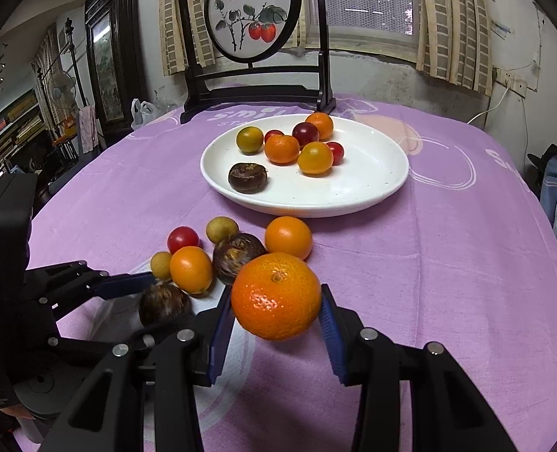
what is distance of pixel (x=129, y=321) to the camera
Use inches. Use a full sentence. Relative to the camera, pixel (x=129, y=321) sits at a depth of 6.0 inches.
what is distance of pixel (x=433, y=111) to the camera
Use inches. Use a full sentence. Relative to the camera, pixel (x=433, y=111) sits at a depth of 30.6 inches.
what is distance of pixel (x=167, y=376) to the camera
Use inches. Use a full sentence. Relative to the camera, pixel (x=167, y=376) sits at a depth of 2.1 inches.
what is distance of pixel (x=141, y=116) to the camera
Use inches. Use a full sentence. Relative to the camera, pixel (x=141, y=116) sits at a depth of 39.3 inches.
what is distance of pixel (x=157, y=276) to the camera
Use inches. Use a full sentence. Relative to the camera, pixel (x=157, y=276) sits at a depth of 6.7 inches.
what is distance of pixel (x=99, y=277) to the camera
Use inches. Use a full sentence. Relative to the camera, pixel (x=99, y=277) sits at a depth of 5.3 inches.
